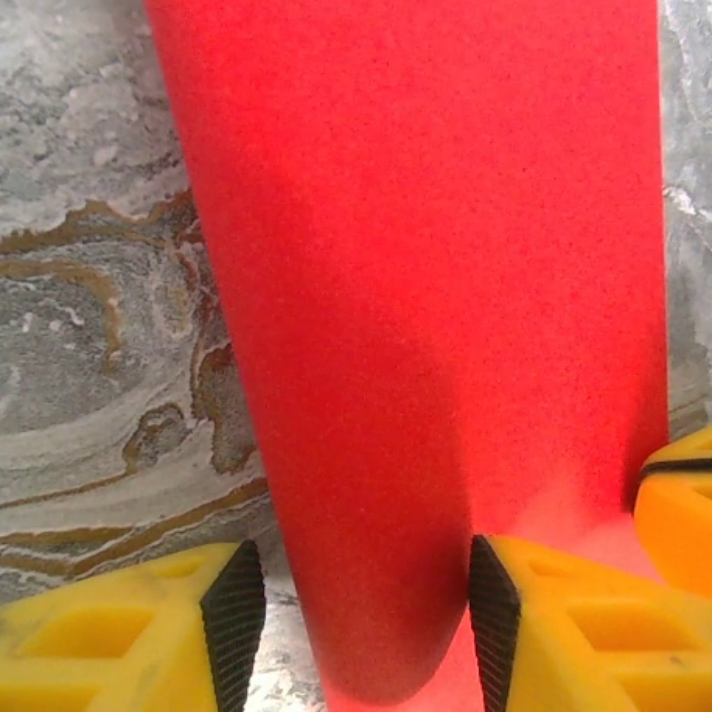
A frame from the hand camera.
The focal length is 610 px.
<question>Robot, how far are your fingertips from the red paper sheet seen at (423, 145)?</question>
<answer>Close to 0.063 m.</answer>
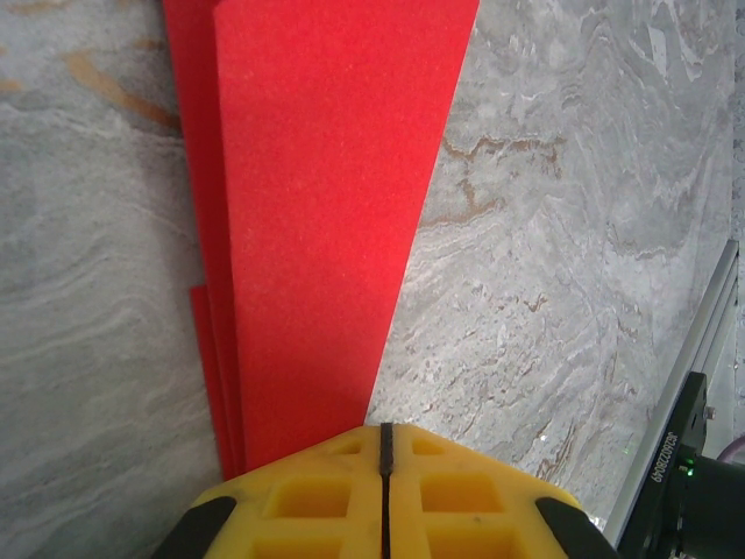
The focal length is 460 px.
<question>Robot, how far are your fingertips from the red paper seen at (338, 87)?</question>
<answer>Close to 0.069 m.</answer>
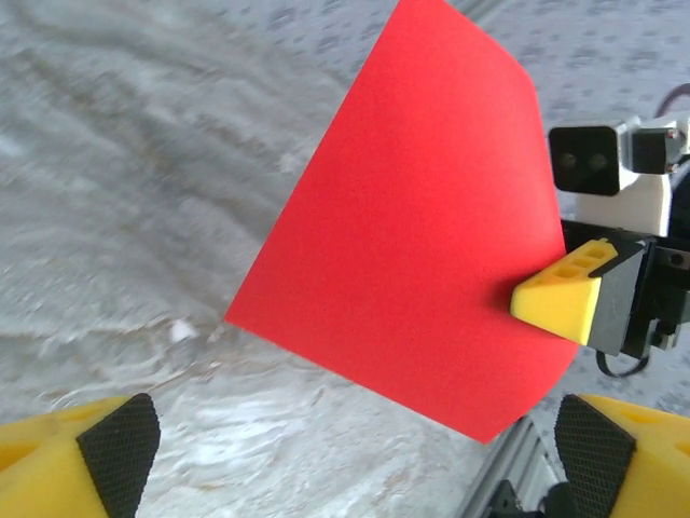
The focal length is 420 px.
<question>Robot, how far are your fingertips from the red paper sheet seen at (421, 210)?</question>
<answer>Close to 0.120 m.</answer>
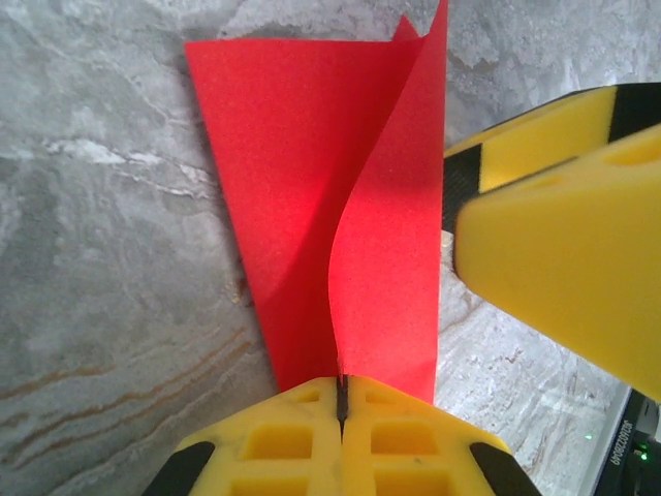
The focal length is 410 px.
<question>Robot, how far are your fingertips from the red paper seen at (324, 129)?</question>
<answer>Close to 0.063 m.</answer>
